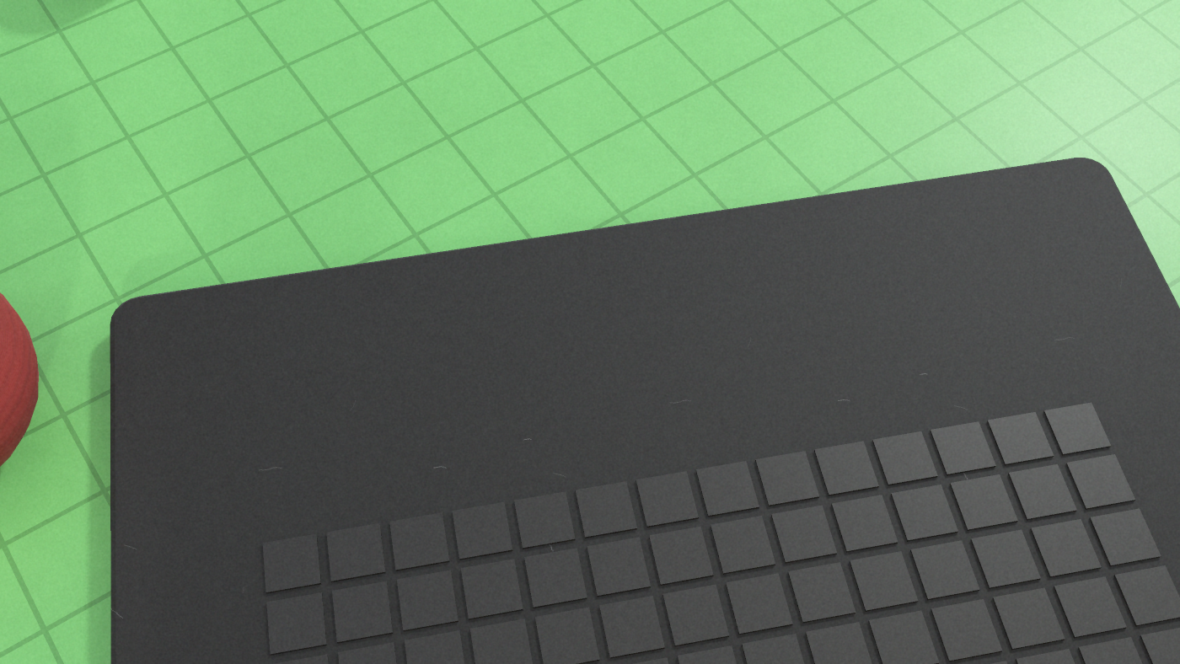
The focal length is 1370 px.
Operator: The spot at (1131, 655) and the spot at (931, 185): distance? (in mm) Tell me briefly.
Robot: 177 millimeters or so.
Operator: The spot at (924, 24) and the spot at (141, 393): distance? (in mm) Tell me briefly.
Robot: 331 millimeters or so.
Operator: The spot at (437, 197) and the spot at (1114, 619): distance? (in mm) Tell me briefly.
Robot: 266 millimeters or so.
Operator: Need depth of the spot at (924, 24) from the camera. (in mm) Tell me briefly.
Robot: About 548 millimeters from the camera.
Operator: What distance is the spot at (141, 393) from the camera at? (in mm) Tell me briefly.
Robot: Its depth is about 437 millimeters.
